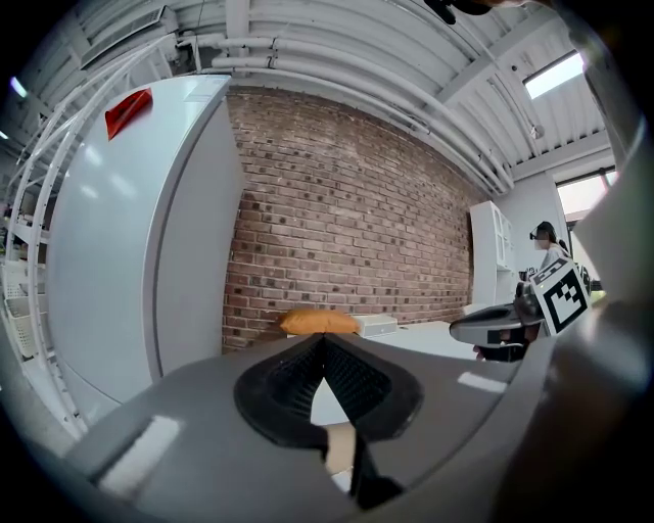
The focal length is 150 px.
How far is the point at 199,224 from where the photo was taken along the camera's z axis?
1.224ft

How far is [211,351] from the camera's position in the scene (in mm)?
512

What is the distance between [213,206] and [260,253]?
0.393 m

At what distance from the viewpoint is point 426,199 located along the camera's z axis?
47.12 inches

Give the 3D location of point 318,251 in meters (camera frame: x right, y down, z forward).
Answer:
(-0.035, -0.045, 0.888)

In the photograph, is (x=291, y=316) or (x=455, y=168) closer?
(x=291, y=316)

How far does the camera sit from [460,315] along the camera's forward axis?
1.253 metres

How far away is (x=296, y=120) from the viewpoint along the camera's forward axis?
36.16 inches

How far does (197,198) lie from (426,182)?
1.695 m

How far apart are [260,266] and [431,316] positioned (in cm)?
137.6

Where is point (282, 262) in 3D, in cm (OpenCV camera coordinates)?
(-23.0, 1.4, 83.0)

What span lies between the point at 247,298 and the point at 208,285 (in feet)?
0.968

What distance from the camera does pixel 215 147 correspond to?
334 mm

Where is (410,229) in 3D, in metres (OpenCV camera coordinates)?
(0.671, -0.236, 1.100)

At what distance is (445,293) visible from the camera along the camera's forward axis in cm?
118.1

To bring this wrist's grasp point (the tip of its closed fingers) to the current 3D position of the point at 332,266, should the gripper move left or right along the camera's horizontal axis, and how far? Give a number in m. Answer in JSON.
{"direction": "right", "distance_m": 0.041}

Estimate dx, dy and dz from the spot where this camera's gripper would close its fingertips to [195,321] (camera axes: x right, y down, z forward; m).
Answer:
(-0.422, 0.146, 0.282)

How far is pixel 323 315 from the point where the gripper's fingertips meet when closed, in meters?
0.645

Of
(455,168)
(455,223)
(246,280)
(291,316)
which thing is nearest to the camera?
(291,316)

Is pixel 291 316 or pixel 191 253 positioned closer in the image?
pixel 191 253

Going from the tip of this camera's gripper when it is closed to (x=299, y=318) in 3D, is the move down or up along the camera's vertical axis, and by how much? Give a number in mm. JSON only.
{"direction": "down", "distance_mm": 218}

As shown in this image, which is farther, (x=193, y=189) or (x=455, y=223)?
(x=455, y=223)

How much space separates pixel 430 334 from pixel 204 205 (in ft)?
4.229

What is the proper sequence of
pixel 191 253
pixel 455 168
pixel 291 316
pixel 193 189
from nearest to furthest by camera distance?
1. pixel 193 189
2. pixel 191 253
3. pixel 291 316
4. pixel 455 168

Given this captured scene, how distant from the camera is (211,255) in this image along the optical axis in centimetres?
48.8

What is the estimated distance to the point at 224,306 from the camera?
28.69 inches

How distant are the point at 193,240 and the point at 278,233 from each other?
1.646 feet
